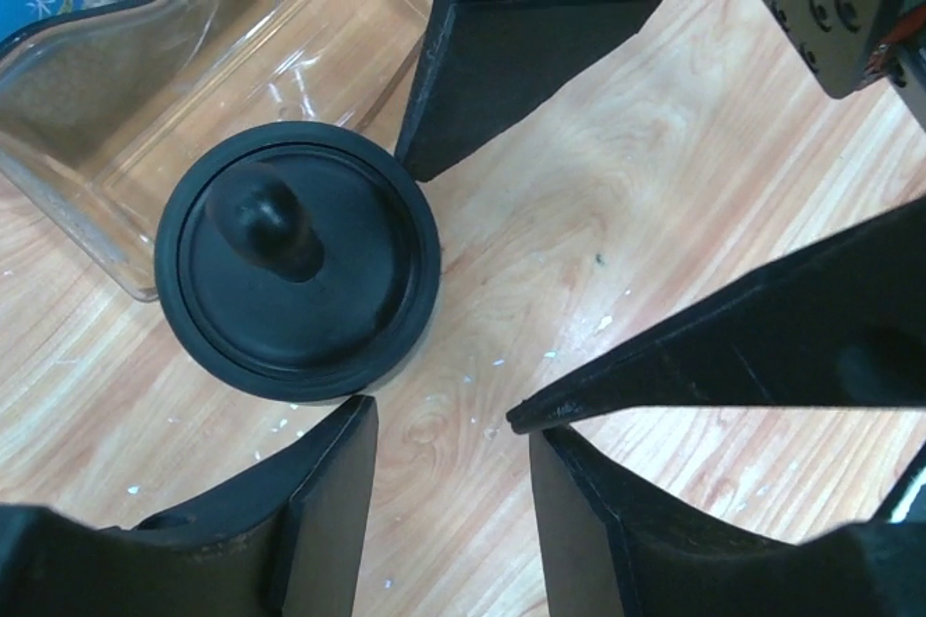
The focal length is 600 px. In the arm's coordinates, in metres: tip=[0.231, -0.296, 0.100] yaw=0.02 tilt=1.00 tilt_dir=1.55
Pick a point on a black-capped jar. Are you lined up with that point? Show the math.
Black-capped jar: pixel (300, 256)
Going straight down, the gripper lands at: (440, 416)
Error right in the image ~ -0.029 m
Error up in the image ~ 0.027 m
Image right, in the arm's axes = (cos(yaw), sin(yaw)) = (cos(0.02), sin(0.02)) = (1.000, 0.020)
Image up, in the arm's axes = (-sin(yaw), cos(yaw)) = (-0.020, 1.000)
Move = error right * image right + error up * image up = -0.029 * (1.000, 0.020) + 0.027 * (-0.020, 1.000) = (-0.030, 0.026) m
Goal = tip + move = (0.231, -0.296) + (-0.030, 0.026) = (0.201, -0.270) m
Length of the move = sqrt((-0.030)**2 + 0.026**2) = 0.040 m
Lined up (within 0.02 m)? 0.040 >= 0.02, so no
